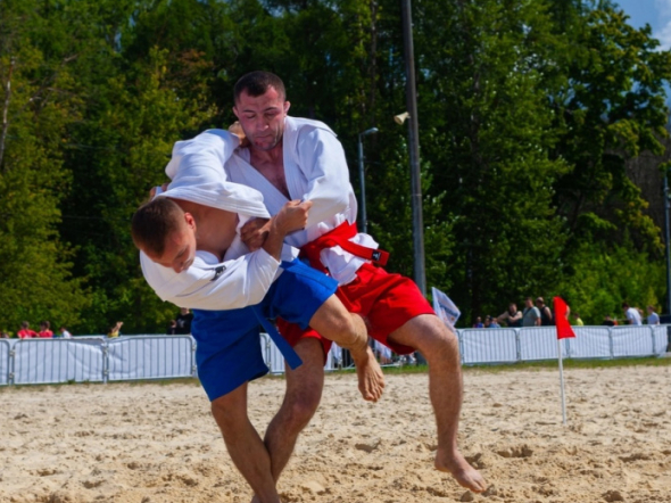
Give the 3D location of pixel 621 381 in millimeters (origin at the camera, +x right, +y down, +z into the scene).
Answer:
(4031, 1841, 14991)

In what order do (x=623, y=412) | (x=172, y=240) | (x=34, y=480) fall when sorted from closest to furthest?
(x=172, y=240), (x=34, y=480), (x=623, y=412)

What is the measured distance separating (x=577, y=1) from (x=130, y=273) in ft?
70.7

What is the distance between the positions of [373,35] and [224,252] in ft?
116

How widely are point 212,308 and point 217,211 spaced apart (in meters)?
0.43

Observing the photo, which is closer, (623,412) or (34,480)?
(34,480)

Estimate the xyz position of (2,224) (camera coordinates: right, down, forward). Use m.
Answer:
(-11.19, -0.91, 34.98)

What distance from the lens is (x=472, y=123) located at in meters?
39.1

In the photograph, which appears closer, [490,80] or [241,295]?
[241,295]

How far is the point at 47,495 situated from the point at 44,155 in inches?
1257

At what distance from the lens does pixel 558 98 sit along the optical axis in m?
42.8

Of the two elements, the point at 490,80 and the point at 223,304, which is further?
the point at 490,80

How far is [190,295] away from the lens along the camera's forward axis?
4.32 m

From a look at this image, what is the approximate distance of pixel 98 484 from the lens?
6260 millimetres

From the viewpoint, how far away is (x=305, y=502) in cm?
544

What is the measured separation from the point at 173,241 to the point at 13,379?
52.6 ft

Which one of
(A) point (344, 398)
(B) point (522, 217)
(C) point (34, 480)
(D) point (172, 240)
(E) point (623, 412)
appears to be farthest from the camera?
(B) point (522, 217)

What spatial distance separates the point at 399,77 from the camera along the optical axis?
4045 centimetres

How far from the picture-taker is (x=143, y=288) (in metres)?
38.3

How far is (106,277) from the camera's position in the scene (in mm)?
42044

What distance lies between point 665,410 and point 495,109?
29337 mm

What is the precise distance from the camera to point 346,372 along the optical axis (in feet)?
66.9

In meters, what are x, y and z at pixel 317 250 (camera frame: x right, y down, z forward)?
(-0.08, 0.00, 4.84)
